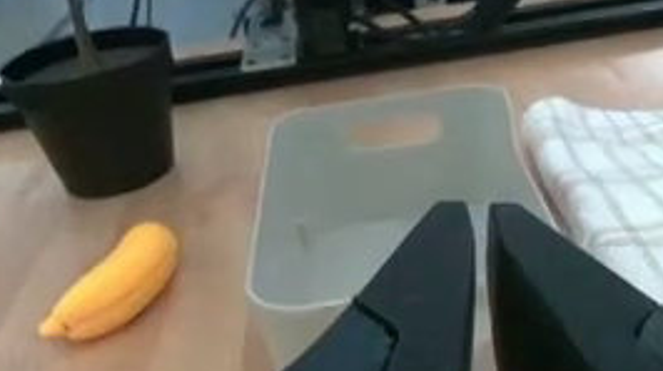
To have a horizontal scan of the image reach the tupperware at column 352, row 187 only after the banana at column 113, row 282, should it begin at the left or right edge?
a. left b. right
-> a
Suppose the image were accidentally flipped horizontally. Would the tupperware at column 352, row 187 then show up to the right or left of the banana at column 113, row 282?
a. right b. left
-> b
